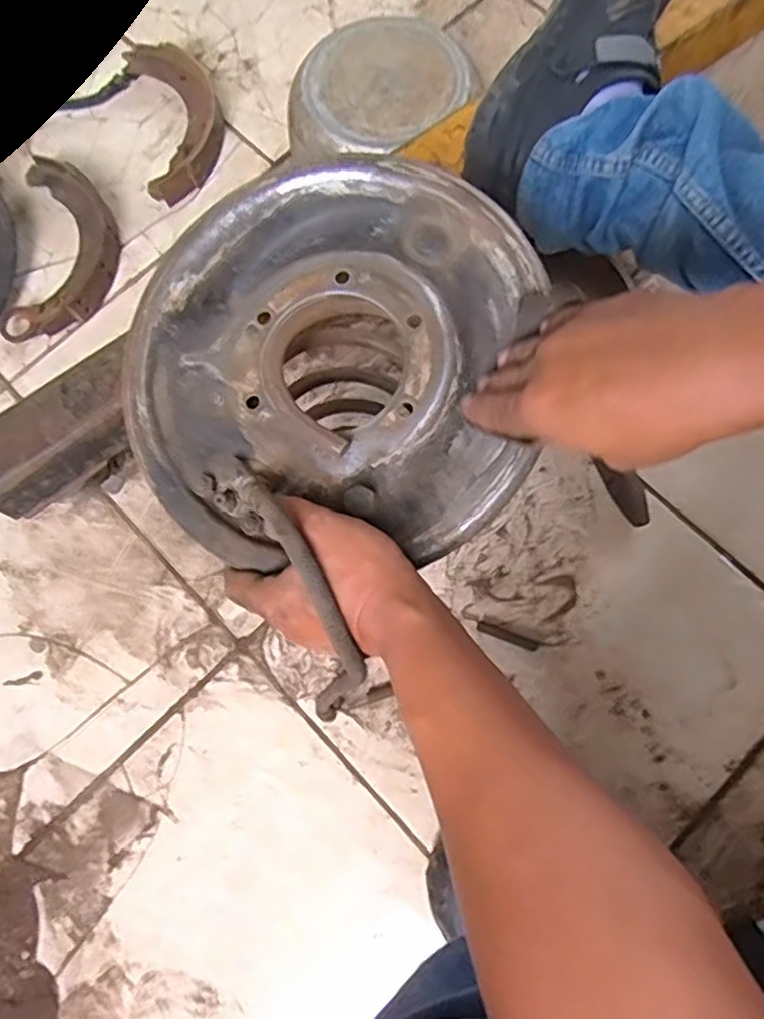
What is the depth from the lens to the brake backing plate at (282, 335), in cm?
42.8
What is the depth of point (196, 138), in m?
0.82
